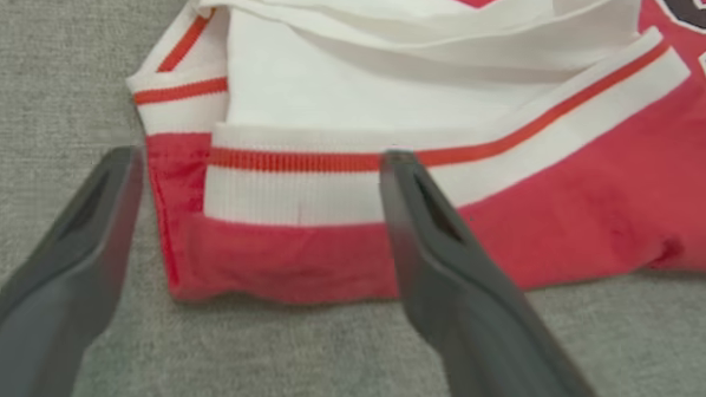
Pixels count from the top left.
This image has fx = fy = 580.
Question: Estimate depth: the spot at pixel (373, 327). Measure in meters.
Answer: Maybe 0.132 meters.

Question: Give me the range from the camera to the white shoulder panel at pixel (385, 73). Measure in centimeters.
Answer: It's roughly 14.9 centimeters from the lens.

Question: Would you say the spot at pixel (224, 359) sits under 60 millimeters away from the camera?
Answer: no

